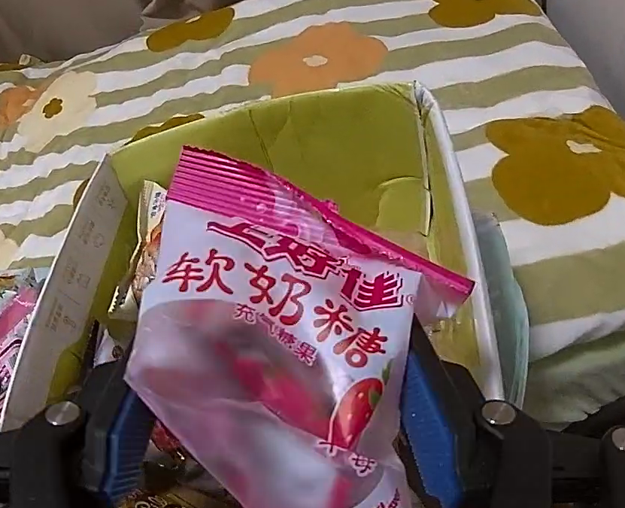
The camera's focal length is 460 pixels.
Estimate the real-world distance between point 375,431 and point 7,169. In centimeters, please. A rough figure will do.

122 cm

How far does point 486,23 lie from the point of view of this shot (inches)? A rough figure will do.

32 in

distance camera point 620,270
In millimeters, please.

414 mm

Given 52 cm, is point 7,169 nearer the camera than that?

no

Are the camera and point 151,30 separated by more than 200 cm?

no

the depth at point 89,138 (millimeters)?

943 mm

